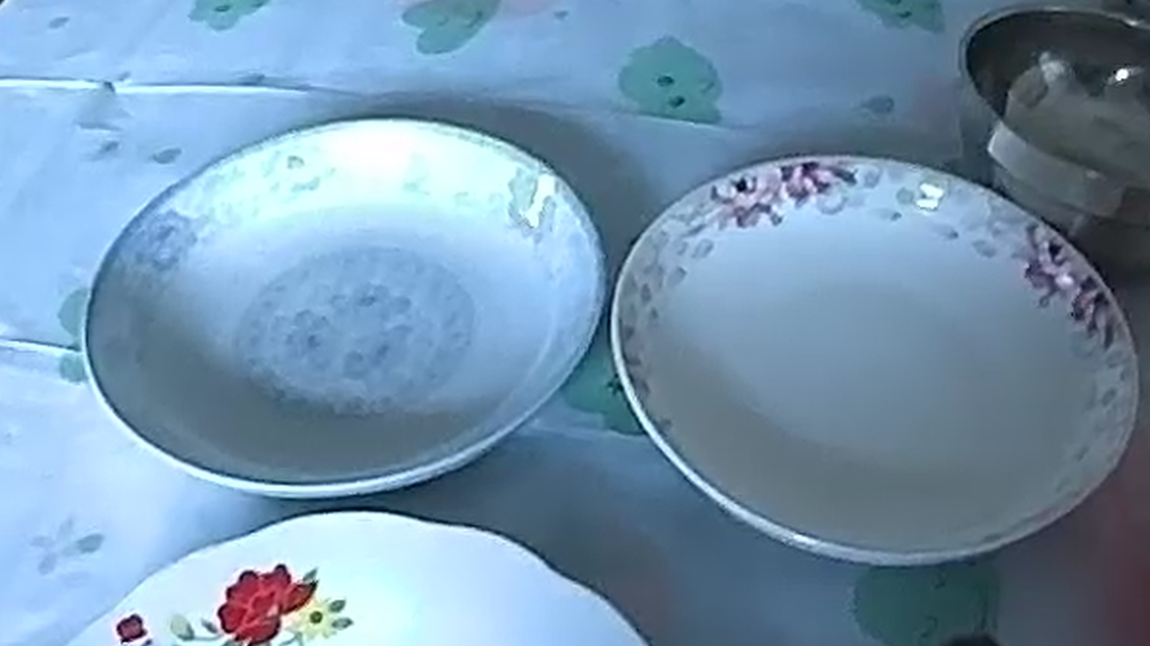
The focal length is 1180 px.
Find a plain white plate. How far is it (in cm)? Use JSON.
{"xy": [347, 307], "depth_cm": 41.6}
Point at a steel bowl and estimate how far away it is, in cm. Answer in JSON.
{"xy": [1103, 125], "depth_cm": 40.3}
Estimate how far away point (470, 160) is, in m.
0.439
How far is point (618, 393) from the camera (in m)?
0.380
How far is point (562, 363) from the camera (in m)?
0.350
